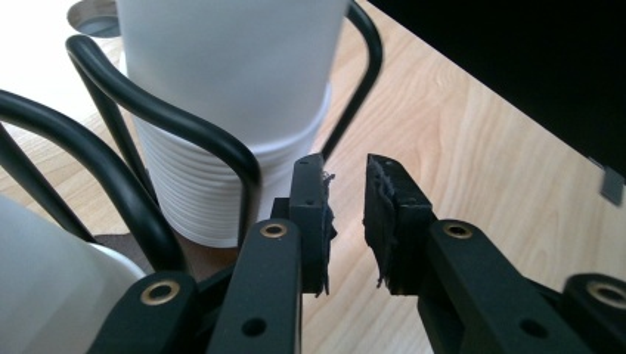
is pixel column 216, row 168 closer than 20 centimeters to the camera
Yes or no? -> Yes
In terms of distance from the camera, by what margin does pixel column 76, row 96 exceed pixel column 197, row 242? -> 4.2 centimeters
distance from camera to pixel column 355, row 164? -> 25.1 centimeters
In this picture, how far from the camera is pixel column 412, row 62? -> 34.1 centimeters
